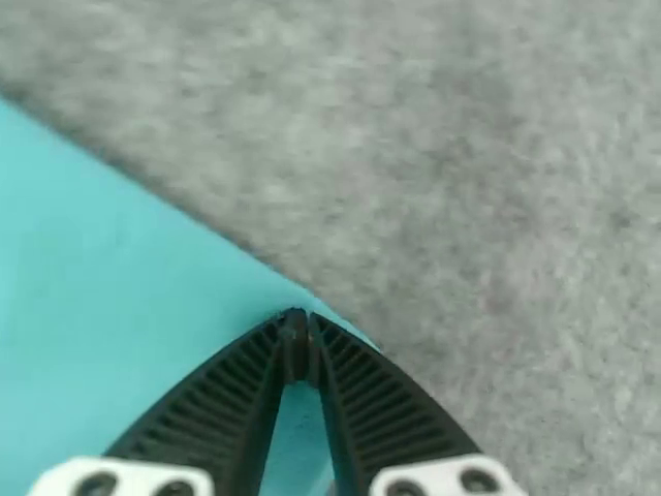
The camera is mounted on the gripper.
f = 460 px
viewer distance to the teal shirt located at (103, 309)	10.8 cm.
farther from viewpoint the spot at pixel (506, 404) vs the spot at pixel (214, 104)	The spot at pixel (506, 404).
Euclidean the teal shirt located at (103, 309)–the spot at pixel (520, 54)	13.8 cm.
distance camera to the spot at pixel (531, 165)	14.9 cm.
